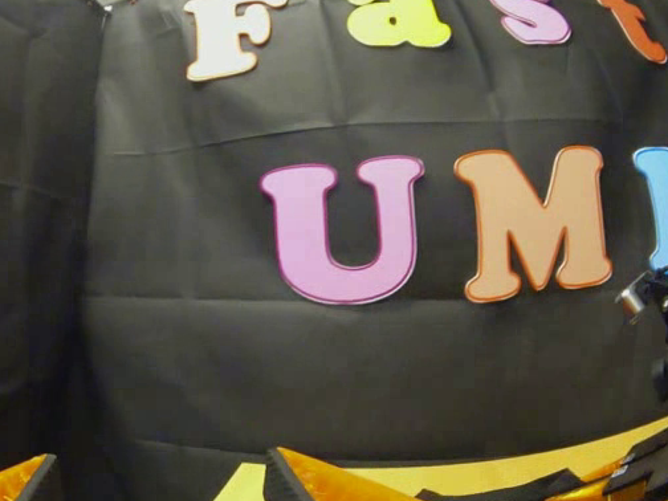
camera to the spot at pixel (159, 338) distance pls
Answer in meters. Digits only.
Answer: 0.787
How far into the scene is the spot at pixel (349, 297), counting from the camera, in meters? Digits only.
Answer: 0.774
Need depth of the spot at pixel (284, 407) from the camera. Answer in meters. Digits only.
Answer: 0.753
